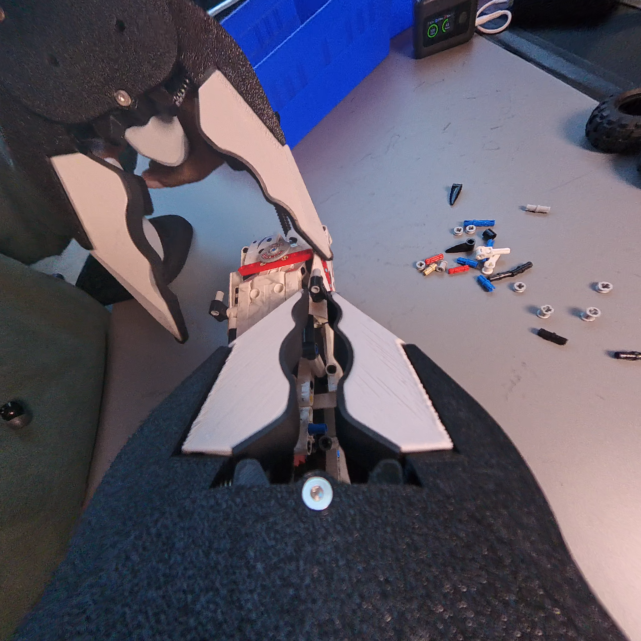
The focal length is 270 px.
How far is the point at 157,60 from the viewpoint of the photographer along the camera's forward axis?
0.368 feet

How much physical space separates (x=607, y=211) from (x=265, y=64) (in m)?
0.351

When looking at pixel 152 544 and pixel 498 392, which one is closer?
pixel 152 544

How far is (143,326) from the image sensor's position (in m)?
0.316

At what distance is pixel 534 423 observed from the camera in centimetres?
16.6

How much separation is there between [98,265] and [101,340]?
13.3 cm

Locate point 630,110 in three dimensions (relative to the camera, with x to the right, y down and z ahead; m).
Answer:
(0.263, -0.178, 0.228)

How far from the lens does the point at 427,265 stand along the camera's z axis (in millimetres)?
236

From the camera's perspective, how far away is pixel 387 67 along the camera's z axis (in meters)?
0.401

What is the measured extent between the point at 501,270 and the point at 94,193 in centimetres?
26.6

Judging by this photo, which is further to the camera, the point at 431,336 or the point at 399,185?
the point at 399,185

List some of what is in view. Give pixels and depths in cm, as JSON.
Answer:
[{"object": "lit screen", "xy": [444, 24], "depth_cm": 34.9}, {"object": "knobbly black rubber tyre", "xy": [617, 121], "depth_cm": 21.4}]

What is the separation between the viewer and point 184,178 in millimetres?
173

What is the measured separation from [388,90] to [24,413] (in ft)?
1.767

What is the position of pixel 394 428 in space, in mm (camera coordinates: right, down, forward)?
(19, 27, 68)

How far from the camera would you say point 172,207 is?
0.415 m

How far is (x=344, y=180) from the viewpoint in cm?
32.1

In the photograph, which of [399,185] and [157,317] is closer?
[157,317]
